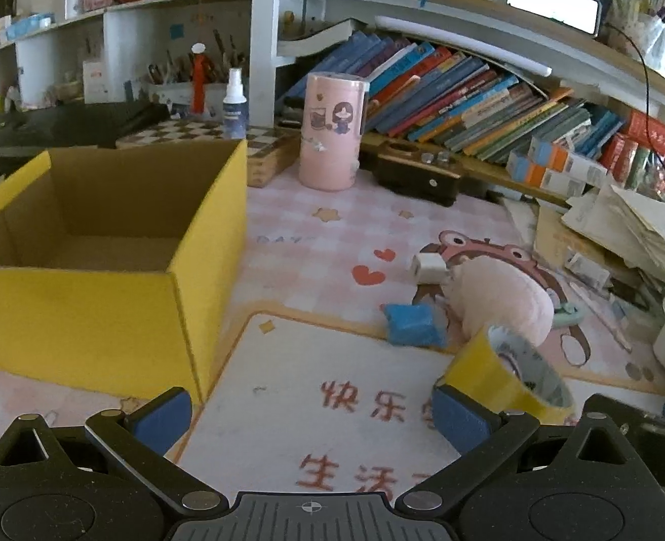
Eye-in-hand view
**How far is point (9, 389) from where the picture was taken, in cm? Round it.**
I'd say 21cm.

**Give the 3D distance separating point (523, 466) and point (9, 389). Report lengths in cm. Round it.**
Around 34cm, point to point.

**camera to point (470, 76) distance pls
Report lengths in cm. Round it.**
Roughly 56cm.

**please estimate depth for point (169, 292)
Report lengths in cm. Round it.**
Roughly 18cm from the viewpoint.

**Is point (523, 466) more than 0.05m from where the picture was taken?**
Yes.

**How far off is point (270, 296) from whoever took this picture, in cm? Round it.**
The camera is 34cm from point (270, 296).

